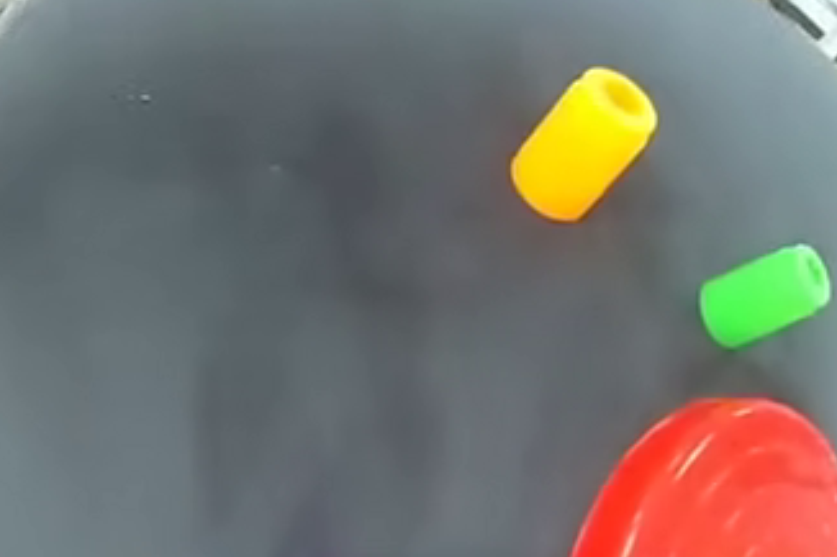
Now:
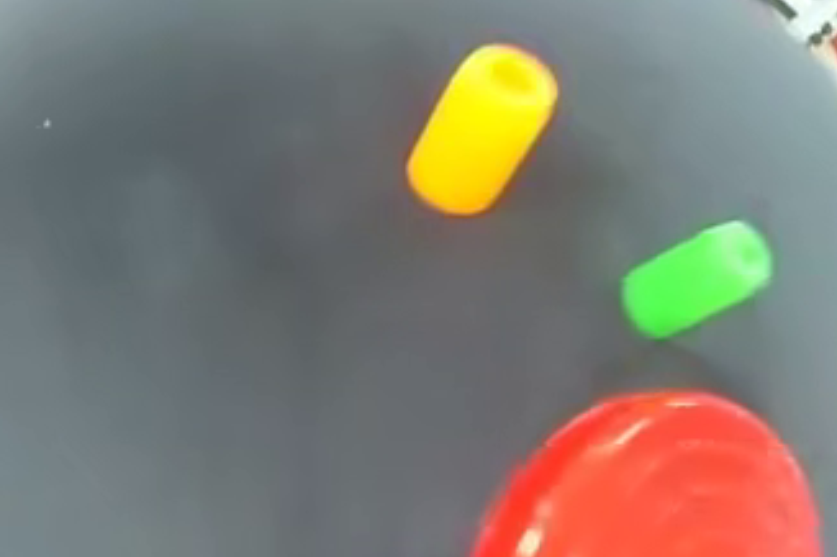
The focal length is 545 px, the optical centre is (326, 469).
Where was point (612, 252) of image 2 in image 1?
[688, 265]
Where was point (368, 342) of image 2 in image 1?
[475, 341]
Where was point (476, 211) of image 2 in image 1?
[573, 219]
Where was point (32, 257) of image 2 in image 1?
[129, 238]
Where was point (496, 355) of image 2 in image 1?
[590, 359]
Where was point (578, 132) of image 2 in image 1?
[654, 147]
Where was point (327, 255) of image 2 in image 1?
[434, 254]
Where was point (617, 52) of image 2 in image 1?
[681, 70]
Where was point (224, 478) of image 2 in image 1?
[336, 470]
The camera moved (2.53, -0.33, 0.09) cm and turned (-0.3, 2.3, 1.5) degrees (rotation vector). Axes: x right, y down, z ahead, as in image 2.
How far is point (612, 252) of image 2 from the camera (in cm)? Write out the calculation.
Match in image 1: (688, 265)
Lens distortion: too large to triangulate
Depth by eye ~ 17.2 cm
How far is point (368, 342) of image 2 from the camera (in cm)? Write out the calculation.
Match in image 1: (475, 341)
Lens distortion: small
Corrected for the turn = (475, 341) rotated by (0.3, -2.3, -1.5) degrees = (449, 336)
Disparity in x = 449 - 368 = 81 px
Pixels from centre = 449 - 326 = 123 px
Depth = (focal length * move right - pixels from centre * move ahead) / disparity = (545 * 2.53 - 123 * 0.09) / 81 = (1378.85 - 11.07) / 81 = 1367.78 / 81 = 16.9 cm
